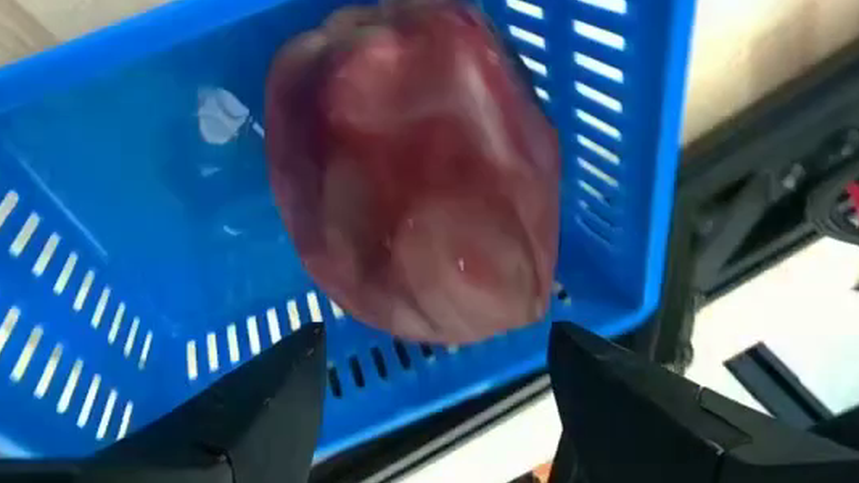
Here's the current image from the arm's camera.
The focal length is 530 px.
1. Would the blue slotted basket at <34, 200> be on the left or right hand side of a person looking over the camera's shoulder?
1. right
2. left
2
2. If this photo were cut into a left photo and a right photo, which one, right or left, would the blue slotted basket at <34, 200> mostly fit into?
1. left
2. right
1
